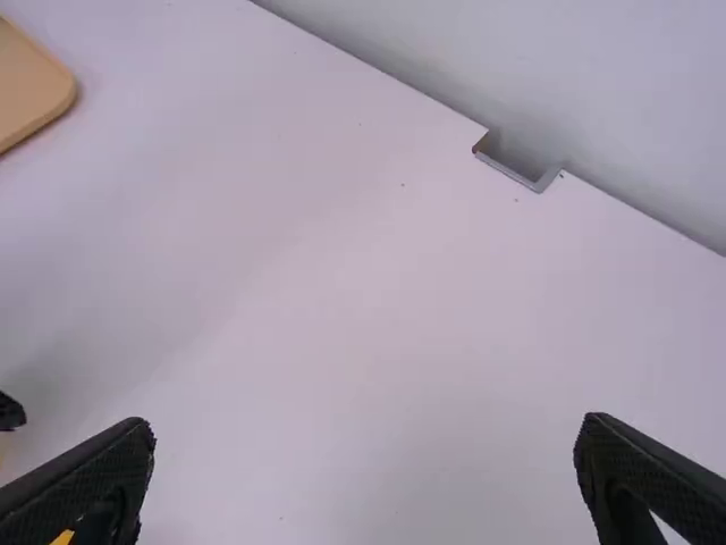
The spot at pixel (301, 514) — depth? No need to be exact. Tell me briefly.
Somewhere near 25 centimeters.

The spot at pixel (524, 329) and the spot at pixel (580, 153): which one is nearer to the camera? Tell me briefly.
The nearer one is the spot at pixel (524, 329).

i need the depth for the spot at pixel (698, 479)
No need to be exact. Tell me briefly.
Close to 6 centimeters.

Distance between the spot at pixel (580, 153) and the spot at pixel (339, 426) please
No need to be exact. Tell me briefly.
It comes to 27 centimeters.

